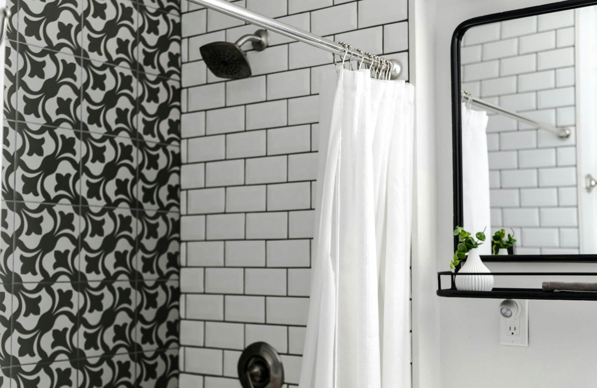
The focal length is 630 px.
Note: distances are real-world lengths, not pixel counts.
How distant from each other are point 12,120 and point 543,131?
145 centimetres

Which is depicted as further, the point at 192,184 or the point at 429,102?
the point at 192,184

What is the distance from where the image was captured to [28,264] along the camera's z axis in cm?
176

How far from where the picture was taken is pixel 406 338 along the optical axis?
1555mm

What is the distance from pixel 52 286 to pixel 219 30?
39.1 inches

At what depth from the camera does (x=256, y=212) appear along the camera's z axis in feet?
6.64

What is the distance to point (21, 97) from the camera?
1.76 m

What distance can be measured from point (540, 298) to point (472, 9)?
87 centimetres

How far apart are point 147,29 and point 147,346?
1.06 m

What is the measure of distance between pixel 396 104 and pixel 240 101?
2.20ft

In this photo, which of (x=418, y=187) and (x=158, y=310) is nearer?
(x=418, y=187)

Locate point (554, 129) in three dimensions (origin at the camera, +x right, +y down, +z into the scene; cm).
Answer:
(68, -17, 168)

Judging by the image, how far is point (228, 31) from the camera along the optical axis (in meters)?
2.13

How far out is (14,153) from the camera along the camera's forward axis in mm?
1745

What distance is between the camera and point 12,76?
1747mm

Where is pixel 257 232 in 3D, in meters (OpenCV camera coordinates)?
(-0.13, 0.12, 2.02)

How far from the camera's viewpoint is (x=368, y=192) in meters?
1.45

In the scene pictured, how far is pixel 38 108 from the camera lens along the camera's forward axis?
5.92ft

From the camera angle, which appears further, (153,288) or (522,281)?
(153,288)

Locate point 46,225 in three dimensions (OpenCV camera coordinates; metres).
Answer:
(-0.72, 0.09, 1.81)

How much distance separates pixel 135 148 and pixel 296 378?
903 millimetres
